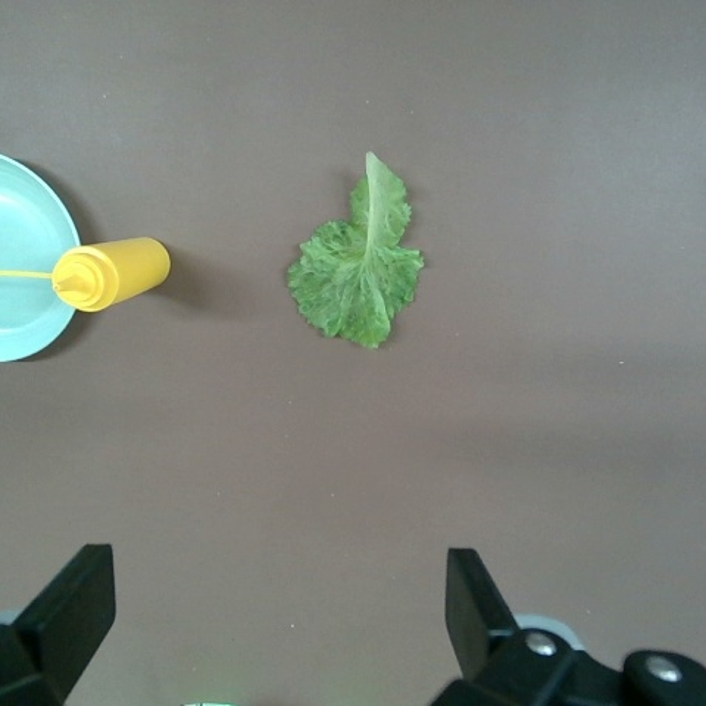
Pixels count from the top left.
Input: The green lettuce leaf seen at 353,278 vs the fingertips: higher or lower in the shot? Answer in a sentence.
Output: The green lettuce leaf seen at 353,278 is higher in the shot.
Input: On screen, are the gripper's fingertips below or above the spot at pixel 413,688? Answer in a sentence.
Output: In the shot, the gripper's fingertips are above the spot at pixel 413,688.
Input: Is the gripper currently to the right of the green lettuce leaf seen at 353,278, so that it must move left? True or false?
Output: false
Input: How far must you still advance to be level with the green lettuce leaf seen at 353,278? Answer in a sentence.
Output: The axial distance from the jaws to the green lettuce leaf seen at 353,278 is 14.9 inches.
